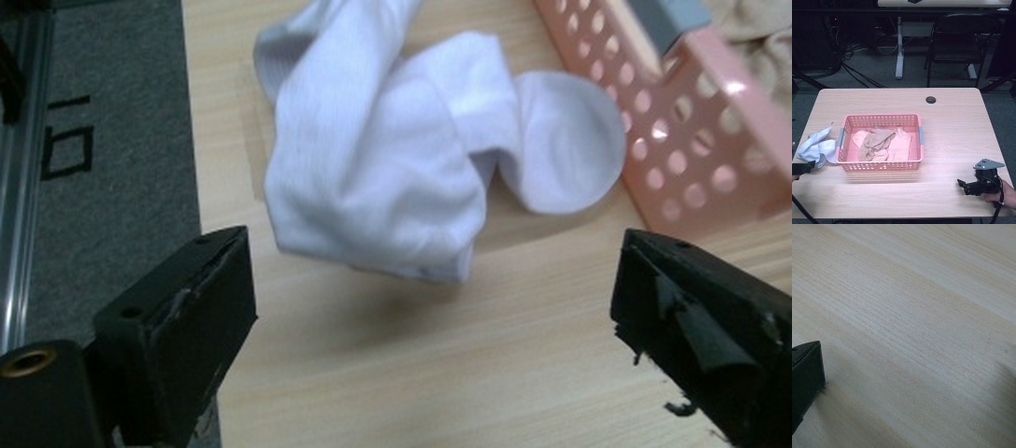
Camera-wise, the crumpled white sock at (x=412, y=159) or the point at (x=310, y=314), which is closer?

the crumpled white sock at (x=412, y=159)

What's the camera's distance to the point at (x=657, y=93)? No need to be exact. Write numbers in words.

sixteen centimetres

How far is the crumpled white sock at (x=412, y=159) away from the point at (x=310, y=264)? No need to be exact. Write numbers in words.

eight centimetres

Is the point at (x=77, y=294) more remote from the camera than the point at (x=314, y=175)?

yes

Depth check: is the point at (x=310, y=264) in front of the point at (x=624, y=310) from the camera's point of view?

no

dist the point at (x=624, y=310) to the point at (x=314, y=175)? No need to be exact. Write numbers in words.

nine centimetres

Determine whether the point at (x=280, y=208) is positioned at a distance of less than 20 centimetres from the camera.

yes

